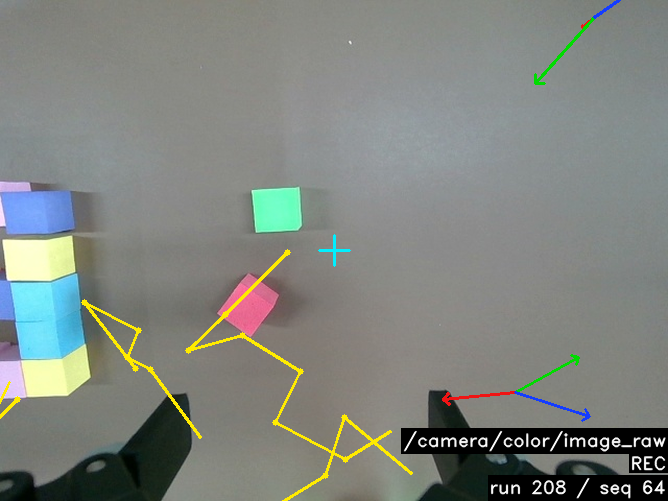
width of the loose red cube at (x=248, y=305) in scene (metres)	0.060
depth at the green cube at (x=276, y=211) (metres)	0.565
